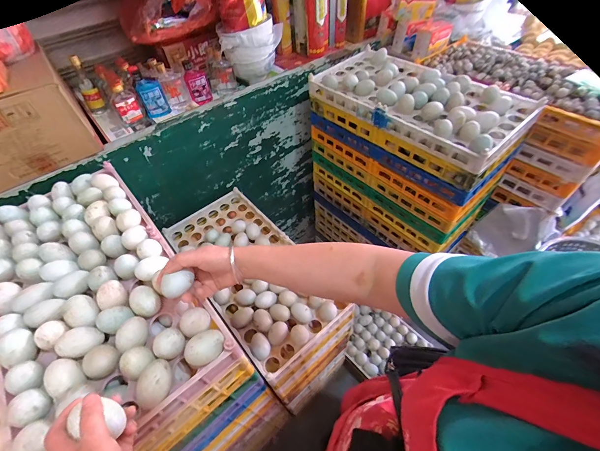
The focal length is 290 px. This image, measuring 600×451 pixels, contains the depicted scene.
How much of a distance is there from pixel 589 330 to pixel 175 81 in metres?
0.97

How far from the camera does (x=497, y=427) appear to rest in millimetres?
189

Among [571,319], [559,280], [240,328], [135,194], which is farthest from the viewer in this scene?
[135,194]

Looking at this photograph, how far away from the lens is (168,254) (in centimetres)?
54.5

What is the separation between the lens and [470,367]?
23.5 cm

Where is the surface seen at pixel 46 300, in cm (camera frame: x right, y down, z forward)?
(-41.7, 12.3, 47.1)

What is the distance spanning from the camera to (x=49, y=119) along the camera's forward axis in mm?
623

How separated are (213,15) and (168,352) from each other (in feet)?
3.01

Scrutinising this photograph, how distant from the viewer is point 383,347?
1.16 metres

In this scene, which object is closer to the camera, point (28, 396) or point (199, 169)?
point (28, 396)

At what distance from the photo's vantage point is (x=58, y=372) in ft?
1.31

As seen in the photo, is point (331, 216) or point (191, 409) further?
point (331, 216)

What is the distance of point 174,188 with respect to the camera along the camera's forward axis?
36.04 inches

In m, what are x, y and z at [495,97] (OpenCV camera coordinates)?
(0.494, -0.323, 0.723)

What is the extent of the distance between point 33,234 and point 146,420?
1.492 feet

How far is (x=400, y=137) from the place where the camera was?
2.475 feet

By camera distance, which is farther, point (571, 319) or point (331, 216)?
point (331, 216)

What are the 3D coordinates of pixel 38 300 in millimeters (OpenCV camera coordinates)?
(-444, 126, 486)

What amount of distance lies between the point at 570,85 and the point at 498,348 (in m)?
0.81

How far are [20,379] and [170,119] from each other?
2.107ft

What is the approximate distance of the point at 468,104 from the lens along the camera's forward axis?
0.75m

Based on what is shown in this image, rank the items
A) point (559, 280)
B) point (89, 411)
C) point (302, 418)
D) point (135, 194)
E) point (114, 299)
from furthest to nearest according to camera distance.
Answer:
point (302, 418), point (135, 194), point (114, 299), point (89, 411), point (559, 280)

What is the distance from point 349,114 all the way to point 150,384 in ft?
2.59
